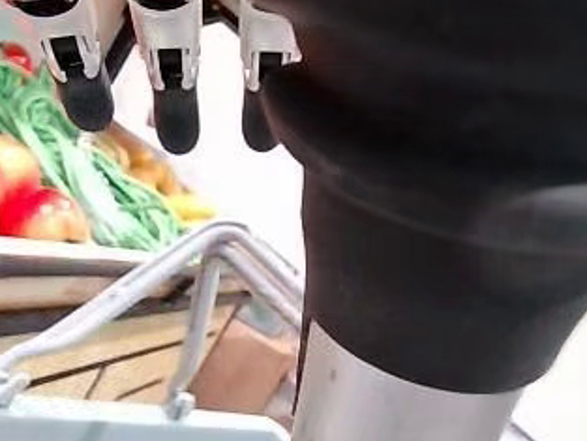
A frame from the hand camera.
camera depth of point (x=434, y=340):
3.4 in
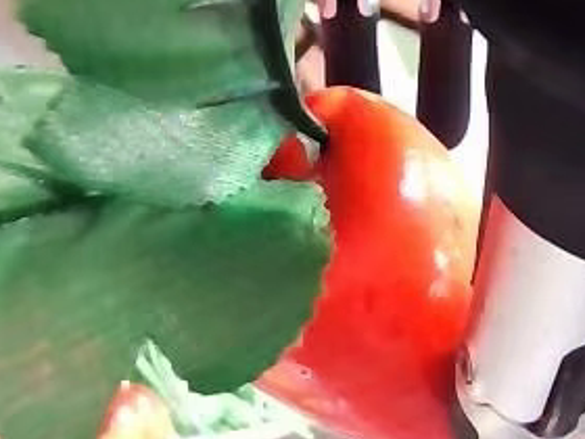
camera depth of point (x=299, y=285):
3.9 in
